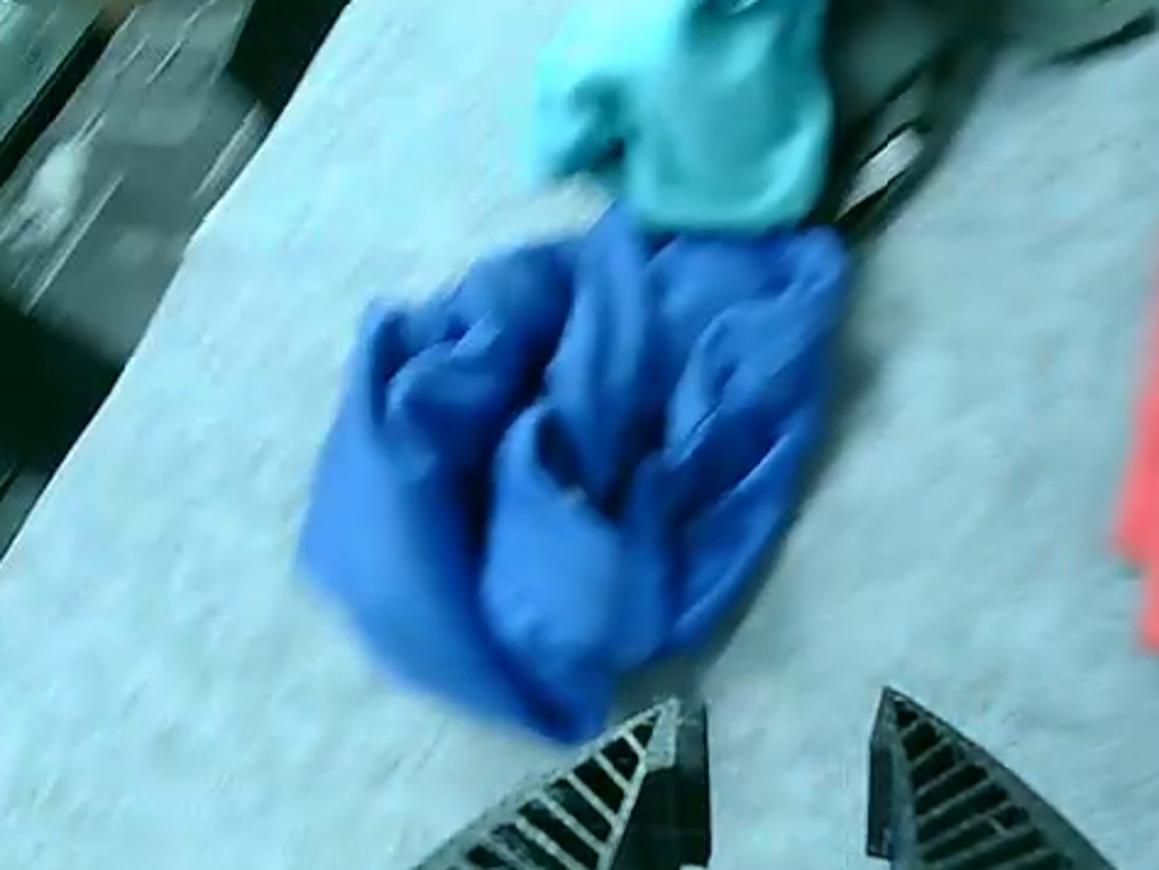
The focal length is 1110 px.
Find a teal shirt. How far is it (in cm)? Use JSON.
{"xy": [700, 98], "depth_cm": 31.3}
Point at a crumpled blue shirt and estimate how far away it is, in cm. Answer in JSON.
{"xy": [578, 480], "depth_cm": 29.8}
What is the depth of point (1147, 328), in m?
0.300
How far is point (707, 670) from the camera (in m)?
0.324
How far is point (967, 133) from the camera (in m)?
0.350
